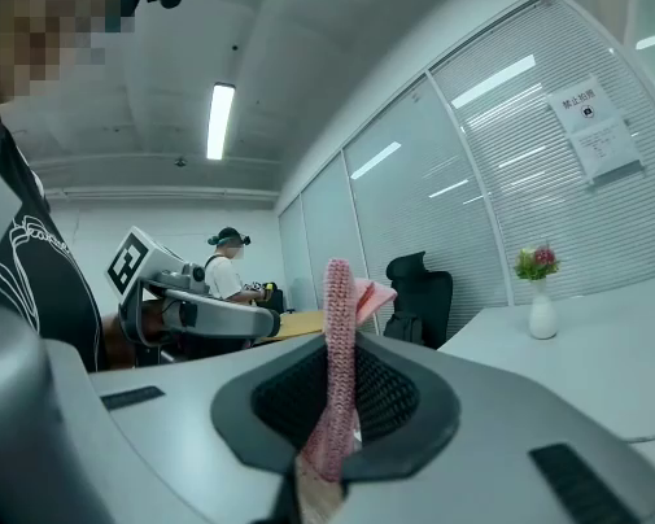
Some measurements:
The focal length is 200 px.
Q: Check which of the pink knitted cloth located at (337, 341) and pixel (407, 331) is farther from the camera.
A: Pixel (407, 331)
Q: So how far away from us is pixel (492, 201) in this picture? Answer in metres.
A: 0.8 m
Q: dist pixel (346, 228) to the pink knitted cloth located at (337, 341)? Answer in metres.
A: 2.0 m
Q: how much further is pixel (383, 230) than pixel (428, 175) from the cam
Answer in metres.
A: 0.4 m
